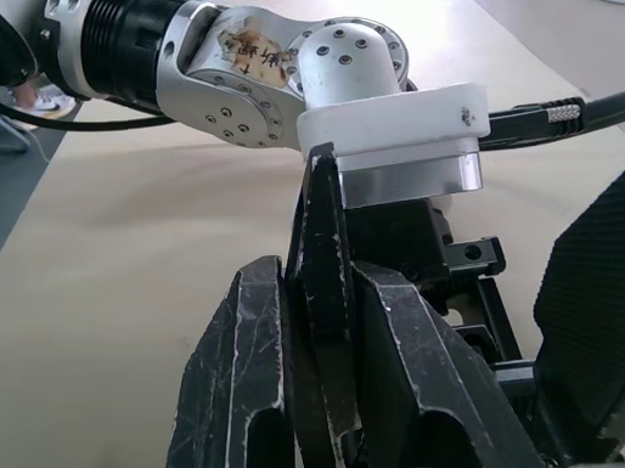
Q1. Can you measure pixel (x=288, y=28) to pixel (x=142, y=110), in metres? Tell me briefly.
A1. I'd say 0.095 m.

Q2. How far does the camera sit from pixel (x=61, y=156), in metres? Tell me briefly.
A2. It's 0.326 m away.

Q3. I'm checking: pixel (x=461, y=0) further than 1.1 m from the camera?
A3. No

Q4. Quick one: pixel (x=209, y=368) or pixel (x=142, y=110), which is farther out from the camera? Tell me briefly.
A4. I'd go with pixel (x=142, y=110).

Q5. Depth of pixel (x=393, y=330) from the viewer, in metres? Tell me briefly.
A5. The camera is 0.070 m from pixel (x=393, y=330).

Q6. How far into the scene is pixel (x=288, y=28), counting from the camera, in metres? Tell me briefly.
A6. Around 0.213 m.

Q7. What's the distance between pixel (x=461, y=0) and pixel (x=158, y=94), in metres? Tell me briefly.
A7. Looks like 0.411 m.

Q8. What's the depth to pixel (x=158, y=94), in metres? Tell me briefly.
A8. Pixel (x=158, y=94) sits about 0.229 m away.

